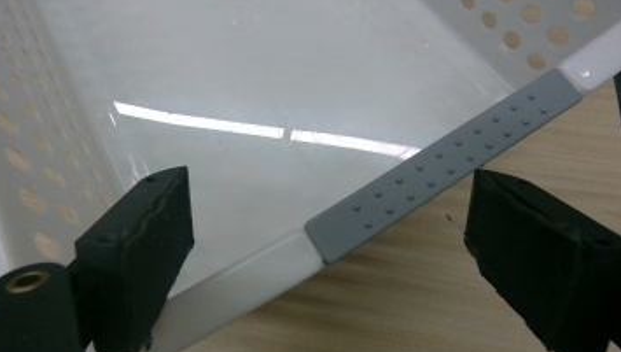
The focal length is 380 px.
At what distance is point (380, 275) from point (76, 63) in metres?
0.201

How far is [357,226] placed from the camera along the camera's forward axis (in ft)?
0.308

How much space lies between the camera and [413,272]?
16.5 cm

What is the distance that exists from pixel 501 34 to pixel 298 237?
0.547ft

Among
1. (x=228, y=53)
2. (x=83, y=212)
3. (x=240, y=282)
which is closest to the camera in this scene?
(x=240, y=282)

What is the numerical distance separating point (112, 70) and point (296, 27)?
108mm

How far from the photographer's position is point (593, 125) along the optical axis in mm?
191

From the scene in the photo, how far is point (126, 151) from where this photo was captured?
18.9 centimetres

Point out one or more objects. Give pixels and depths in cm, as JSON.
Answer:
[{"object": "grey handle strip", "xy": [450, 160], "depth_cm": 8.8}]

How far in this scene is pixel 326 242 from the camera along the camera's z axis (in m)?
0.093

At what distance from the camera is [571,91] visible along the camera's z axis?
0.360 ft

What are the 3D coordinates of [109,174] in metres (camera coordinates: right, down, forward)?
(-0.097, -0.001, 0.178)

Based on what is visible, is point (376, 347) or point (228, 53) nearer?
point (376, 347)

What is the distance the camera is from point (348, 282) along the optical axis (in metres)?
0.164

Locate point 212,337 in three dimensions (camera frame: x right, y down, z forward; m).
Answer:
(-0.041, 0.067, 0.157)

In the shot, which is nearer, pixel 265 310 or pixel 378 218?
pixel 378 218

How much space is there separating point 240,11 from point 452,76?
127 millimetres

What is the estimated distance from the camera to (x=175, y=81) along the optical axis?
20.5cm
